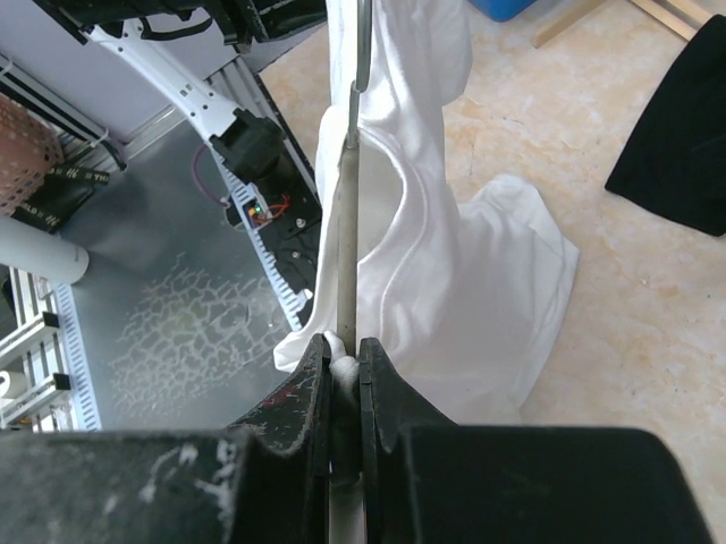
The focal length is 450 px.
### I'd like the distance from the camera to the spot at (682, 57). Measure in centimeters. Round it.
Its depth is about 54 centimeters.

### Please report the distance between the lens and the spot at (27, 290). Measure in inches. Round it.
It's roughly 32 inches from the lens.

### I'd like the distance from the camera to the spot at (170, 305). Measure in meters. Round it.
0.70 meters, roughly.

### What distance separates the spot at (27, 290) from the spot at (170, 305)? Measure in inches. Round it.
I get 13 inches.

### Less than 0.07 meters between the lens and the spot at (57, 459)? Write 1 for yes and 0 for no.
1

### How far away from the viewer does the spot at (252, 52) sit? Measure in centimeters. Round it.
84 centimeters.

